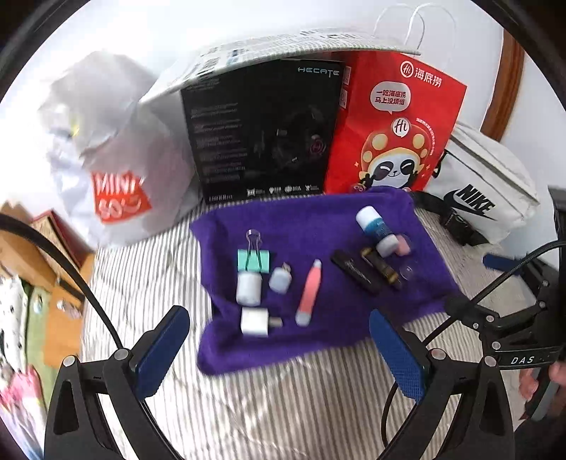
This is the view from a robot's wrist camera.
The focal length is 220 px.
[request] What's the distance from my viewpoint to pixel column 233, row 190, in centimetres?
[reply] around 34.3 centimetres
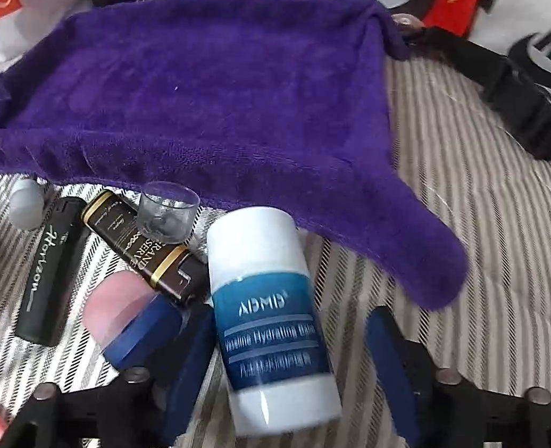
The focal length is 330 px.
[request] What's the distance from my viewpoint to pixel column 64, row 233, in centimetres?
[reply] around 14.1 centimetres
